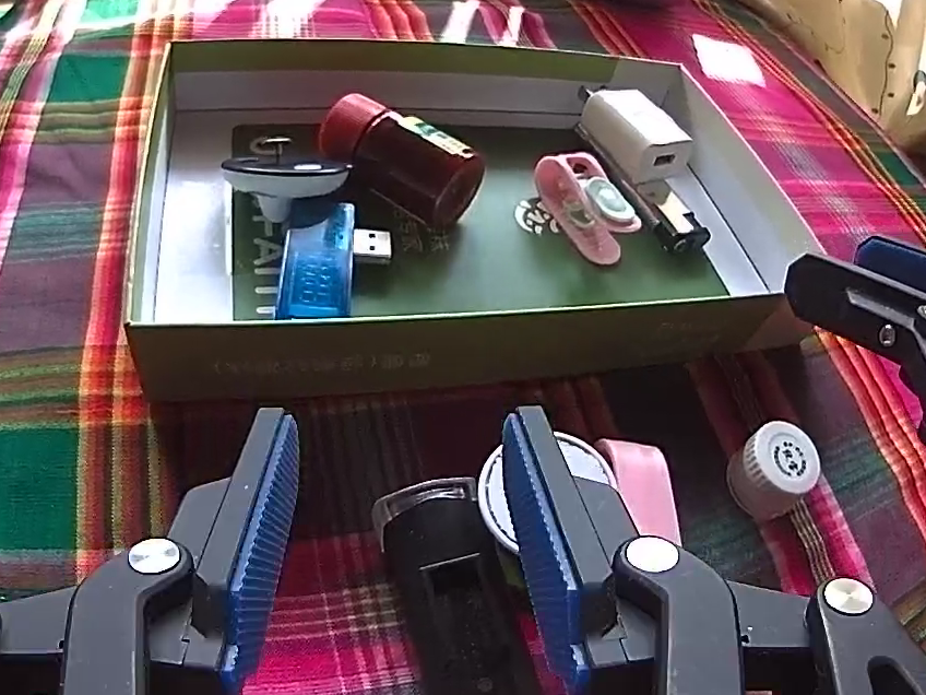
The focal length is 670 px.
If the white charger started tipping sideways toward the red-capped brown bottle seen at (407,161), which side of the white charger, right or left as the camera sees it, would need a brace? Left
If the arm must grab whichever item is horizontally nearer the left edge of the image, which does it take, the pink clip or the red-capped brown bottle seen at (407,161)? The red-capped brown bottle
Should the photographer's focus distance for the pink clip be set farther or nearer compared with that for the black rectangular gadget? Farther
To move the view from the white charger over to the black rectangular gadget, should the camera pan left or right? Left
Suppose a depth-based mist overlay is applied to the picture. Which of the black rectangular gadget or the white charger would be hidden less by the mist? The black rectangular gadget
